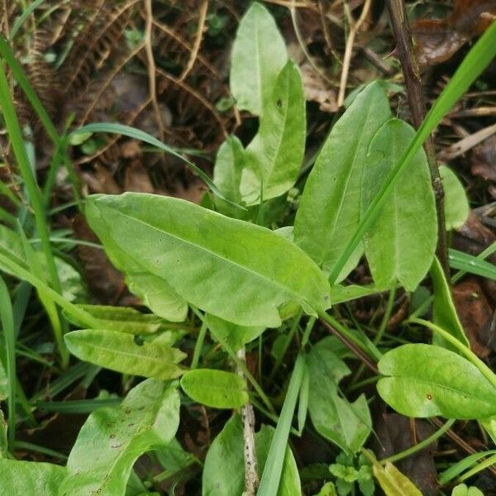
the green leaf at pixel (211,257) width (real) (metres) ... 0.031
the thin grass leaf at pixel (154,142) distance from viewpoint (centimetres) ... 31.1
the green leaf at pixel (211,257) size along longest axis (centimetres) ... 8.6
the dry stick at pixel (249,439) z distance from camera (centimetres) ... 30.4
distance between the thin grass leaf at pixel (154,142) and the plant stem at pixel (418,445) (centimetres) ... 14.6
